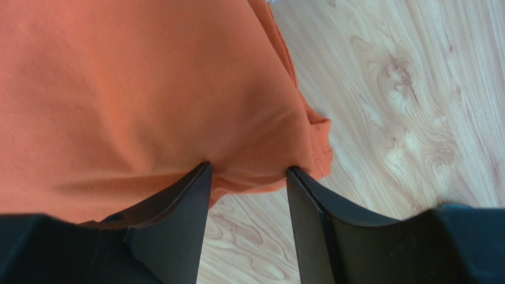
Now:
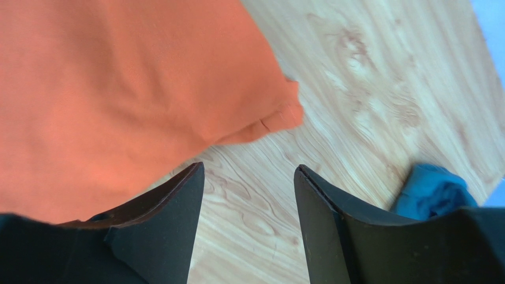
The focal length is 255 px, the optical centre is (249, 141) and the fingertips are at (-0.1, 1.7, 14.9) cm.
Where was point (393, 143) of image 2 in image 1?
[423, 182]
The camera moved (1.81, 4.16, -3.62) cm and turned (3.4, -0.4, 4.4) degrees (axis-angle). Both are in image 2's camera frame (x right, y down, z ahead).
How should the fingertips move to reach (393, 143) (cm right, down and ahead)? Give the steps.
Match in image 1: (423, 182)
Lens distortion: small
Corrected for the turn = (423, 182) rotated by (-3.4, 0.4, -4.4) degrees = (431, 184)
Parallax in y = 184 - 143 = 41 px
Pixels from centre = 184 - 141 = 43 px
Depth = (focal length * move down - pixels from centre * move ahead) / parallax = (255 * 4.16 - 43 * (-3.62)) / 41 = (1060.8 - (-155.66)) / 41 = 1216.46 / 41 = 29.7 cm
Right of the camera ≈ 17.0 cm
Down from the camera ≈ 0.3 cm
From the fingertips = (right, down, depth) - fingertips = (17.0, 0.3, 29.7) - (-0.1, 1.7, 14.9) = (17.1, -1.4, 14.8) cm
Between the fingers? no
